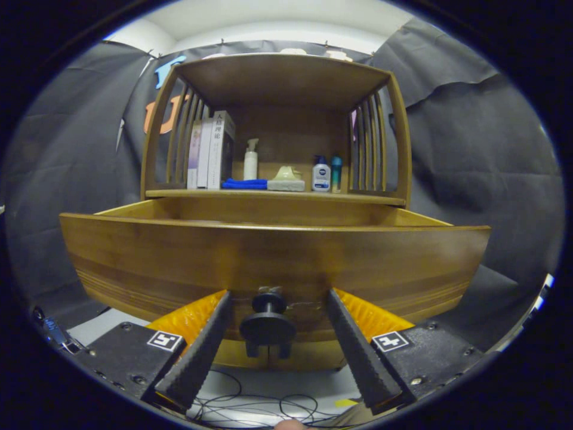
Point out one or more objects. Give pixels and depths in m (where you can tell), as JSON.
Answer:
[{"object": "blue cloth", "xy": [245, 184], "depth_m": 0.516}, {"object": "wide wooden drawer", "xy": [278, 257], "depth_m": 0.133}, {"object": "counter", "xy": [278, 194], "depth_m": 0.328}, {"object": "spray bottle", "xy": [250, 159], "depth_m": 0.603}, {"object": "dark round knob", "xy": [268, 322]}]

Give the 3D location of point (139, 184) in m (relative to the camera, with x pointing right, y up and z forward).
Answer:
(-0.849, 0.209, 0.854)

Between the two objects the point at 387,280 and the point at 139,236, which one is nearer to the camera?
the point at 139,236

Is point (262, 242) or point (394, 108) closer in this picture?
point (262, 242)

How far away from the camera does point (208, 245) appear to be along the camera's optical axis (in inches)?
5.04

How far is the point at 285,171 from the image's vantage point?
372 mm

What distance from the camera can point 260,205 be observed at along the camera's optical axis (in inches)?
14.51

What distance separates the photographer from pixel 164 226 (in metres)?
0.12

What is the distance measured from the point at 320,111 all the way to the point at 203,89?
438 millimetres

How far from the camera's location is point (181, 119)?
1.409ft

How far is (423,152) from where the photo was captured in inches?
29.27

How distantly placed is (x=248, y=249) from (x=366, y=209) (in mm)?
325

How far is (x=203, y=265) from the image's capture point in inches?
5.17

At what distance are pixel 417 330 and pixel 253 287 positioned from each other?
0.12m

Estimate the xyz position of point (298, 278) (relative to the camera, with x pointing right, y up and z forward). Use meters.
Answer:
(0.009, -0.055, 0.137)

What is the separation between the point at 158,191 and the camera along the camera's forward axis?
315 mm

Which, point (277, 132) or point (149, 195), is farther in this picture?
point (277, 132)

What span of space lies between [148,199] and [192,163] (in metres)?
0.22
